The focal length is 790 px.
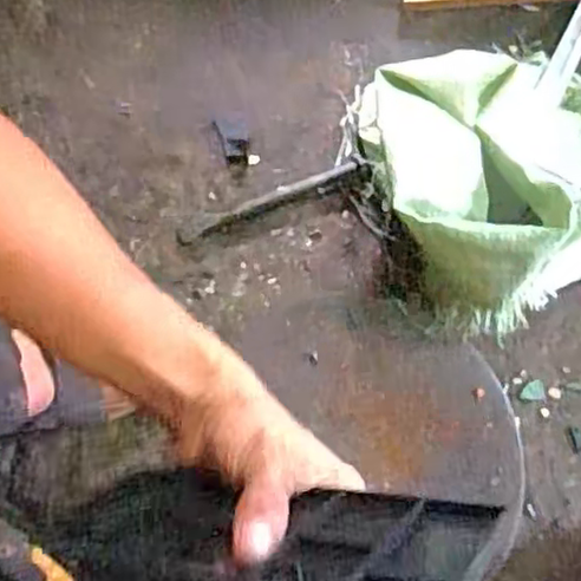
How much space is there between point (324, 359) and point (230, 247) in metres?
0.135

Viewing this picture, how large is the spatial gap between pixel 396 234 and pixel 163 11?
31.4 centimetres

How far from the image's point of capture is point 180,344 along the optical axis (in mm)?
394

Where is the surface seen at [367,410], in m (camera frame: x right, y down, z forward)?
(0.061, 0.091, 0.620)

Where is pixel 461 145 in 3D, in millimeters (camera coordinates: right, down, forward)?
(135, -115, 607)

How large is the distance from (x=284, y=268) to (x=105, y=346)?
1.002 feet

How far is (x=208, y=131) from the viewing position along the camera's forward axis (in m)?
0.701

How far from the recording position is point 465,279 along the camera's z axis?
1.939 feet

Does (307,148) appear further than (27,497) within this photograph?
Yes

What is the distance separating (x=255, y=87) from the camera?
2.405 feet

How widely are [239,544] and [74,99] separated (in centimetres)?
49.8

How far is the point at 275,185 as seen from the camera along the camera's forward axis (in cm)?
70.0

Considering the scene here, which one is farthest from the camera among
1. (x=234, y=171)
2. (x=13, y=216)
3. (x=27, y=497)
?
(x=234, y=171)

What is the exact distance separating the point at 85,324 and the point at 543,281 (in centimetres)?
37.5

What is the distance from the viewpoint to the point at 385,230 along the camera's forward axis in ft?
2.238

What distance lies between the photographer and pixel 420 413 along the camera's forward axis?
0.620 meters

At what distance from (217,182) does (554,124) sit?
0.298 meters

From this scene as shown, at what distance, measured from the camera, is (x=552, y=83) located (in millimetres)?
671

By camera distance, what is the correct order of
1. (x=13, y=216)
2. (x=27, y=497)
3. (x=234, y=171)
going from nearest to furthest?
(x=13, y=216), (x=27, y=497), (x=234, y=171)

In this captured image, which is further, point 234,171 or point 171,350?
point 234,171

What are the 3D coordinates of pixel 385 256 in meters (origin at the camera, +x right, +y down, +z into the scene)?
(0.082, -0.030, 0.672)

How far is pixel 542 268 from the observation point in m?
0.606

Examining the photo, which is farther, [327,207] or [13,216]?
[327,207]
